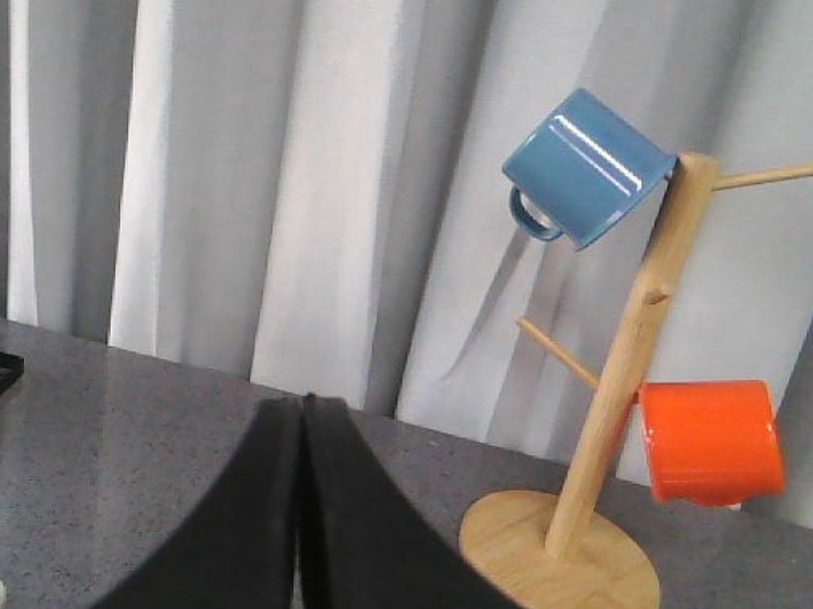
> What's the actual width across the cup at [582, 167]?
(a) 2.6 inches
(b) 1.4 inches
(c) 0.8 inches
(a)
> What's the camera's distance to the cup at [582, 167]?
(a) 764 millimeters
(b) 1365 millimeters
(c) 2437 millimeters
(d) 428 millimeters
(d)
